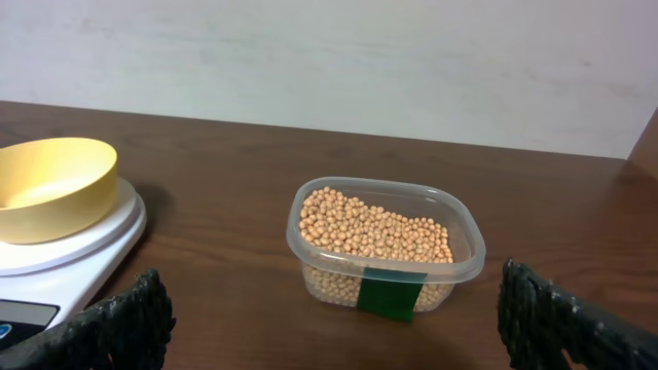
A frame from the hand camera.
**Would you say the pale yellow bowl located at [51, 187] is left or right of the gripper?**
Left

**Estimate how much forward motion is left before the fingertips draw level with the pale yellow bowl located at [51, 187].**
9 inches

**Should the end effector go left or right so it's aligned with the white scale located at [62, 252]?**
Left

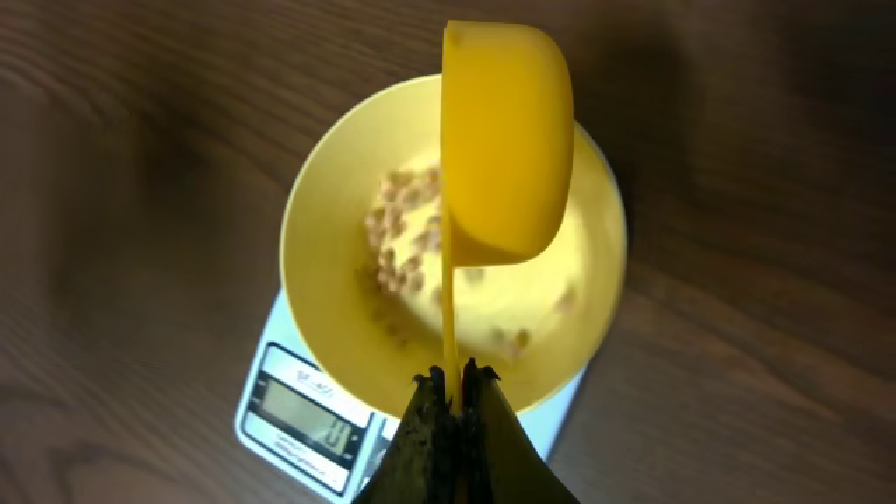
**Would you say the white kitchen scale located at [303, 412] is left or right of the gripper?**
Left

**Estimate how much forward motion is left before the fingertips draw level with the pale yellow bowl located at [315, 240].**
4 inches

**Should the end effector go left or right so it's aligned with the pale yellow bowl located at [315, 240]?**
Left

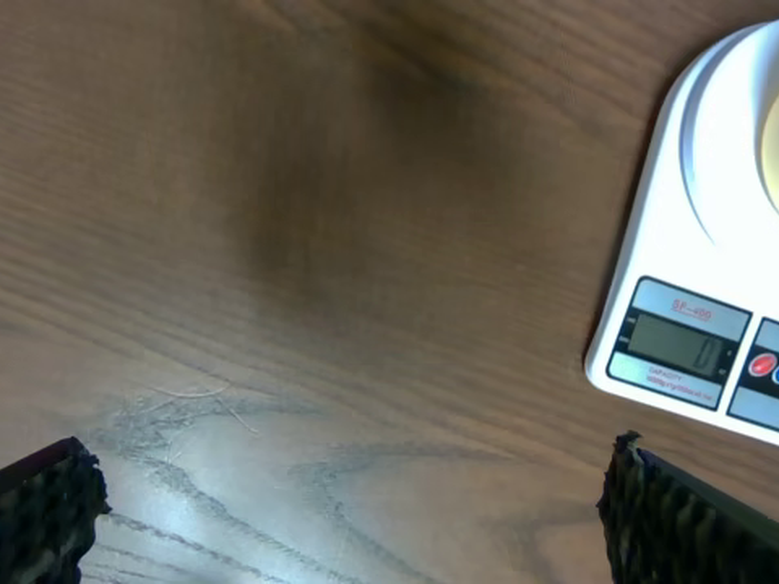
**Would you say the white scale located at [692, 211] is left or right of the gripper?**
Right

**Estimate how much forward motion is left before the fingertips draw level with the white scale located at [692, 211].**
7 inches

